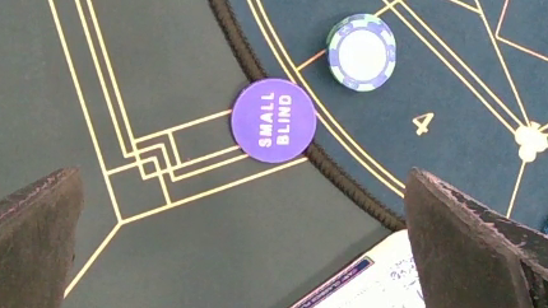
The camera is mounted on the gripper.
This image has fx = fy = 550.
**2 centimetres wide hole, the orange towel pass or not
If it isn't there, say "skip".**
skip

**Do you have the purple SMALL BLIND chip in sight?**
yes

